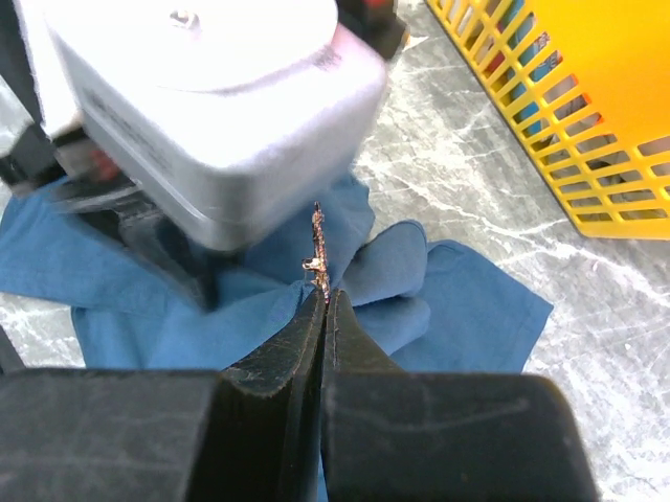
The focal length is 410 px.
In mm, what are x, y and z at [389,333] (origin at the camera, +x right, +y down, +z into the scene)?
(36, 64, 313)

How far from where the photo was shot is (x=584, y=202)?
1.089ft

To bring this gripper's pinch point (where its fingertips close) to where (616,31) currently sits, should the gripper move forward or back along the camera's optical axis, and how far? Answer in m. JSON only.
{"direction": "forward", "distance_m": 0.069}

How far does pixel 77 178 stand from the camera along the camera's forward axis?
10.9cm

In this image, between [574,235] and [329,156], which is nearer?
[329,156]

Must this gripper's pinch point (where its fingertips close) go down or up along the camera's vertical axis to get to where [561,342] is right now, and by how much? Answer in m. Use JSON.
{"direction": "down", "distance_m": 0.064}

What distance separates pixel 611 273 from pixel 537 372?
0.115 metres

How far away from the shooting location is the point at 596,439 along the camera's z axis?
0.356m

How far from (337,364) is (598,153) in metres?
0.282

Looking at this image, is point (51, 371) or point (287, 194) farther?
point (287, 194)

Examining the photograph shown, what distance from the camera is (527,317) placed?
354 mm

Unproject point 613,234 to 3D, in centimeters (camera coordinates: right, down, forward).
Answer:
(21.2, -1.1, 31.9)

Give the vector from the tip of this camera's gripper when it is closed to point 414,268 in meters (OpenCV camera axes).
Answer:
(0.061, -0.003, 0.171)

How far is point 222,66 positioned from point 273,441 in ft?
0.164

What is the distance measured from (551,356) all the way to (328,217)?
0.234 meters

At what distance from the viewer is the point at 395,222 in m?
0.355

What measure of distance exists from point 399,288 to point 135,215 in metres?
0.198

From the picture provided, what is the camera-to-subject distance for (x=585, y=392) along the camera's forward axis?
1.176 feet

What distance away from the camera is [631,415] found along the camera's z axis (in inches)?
14.20

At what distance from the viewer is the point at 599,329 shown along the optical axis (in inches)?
14.34

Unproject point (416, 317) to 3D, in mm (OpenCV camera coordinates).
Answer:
(58, 54, 325)

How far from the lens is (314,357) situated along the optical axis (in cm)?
8.8

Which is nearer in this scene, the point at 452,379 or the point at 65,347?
the point at 452,379

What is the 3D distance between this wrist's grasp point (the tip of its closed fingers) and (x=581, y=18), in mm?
223

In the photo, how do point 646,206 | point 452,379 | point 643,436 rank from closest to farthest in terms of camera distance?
point 452,379
point 646,206
point 643,436

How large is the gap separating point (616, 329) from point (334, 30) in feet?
1.329

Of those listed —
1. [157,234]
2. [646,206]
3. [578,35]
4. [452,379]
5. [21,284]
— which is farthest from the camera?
[21,284]
